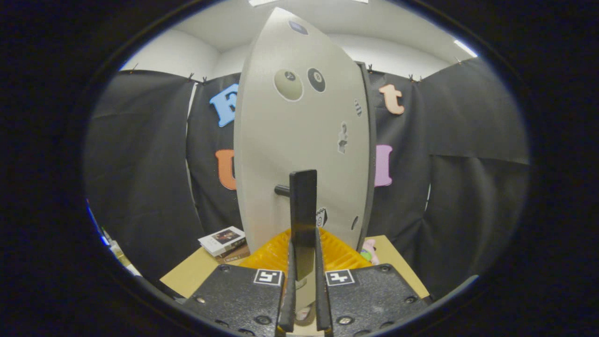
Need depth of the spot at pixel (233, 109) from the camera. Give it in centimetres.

approx. 92.5 cm

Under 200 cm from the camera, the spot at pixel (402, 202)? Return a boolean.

true

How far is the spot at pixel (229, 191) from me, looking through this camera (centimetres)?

approx. 93.9 cm

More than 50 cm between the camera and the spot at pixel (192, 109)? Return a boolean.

true

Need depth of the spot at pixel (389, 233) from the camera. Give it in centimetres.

approx. 103.7 cm

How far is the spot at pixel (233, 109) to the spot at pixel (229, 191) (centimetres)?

approx. 66.6 cm

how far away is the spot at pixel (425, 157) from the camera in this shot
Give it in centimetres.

approx. 91.7 cm

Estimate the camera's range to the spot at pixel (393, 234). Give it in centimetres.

approx. 103.5 cm

